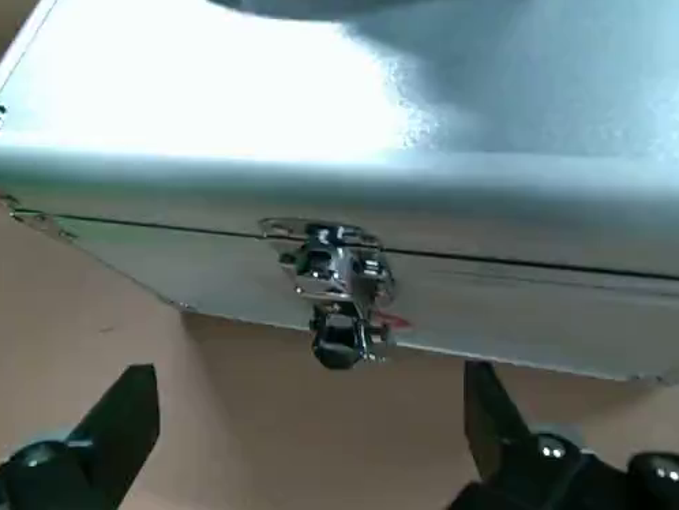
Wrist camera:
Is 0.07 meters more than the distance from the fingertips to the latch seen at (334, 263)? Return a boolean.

true

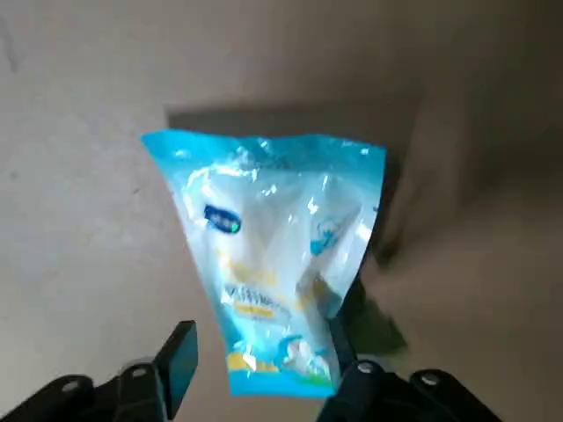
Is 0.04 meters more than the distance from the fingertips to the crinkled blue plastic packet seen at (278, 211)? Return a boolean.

false

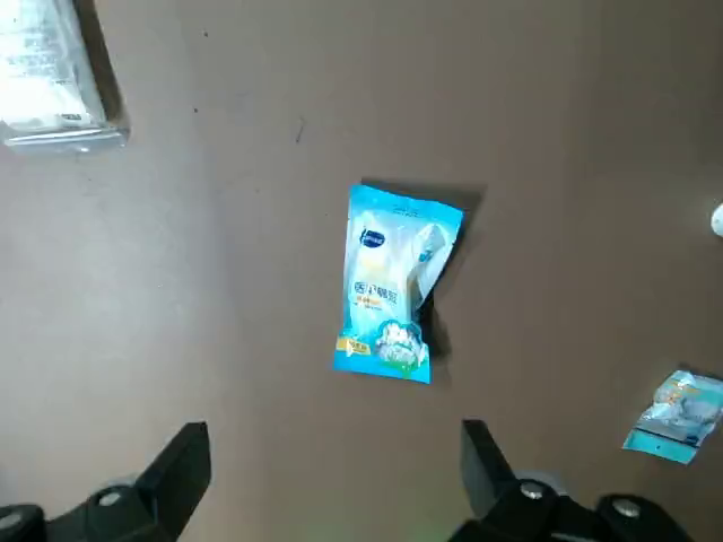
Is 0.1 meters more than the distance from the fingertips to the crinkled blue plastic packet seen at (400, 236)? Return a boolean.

false

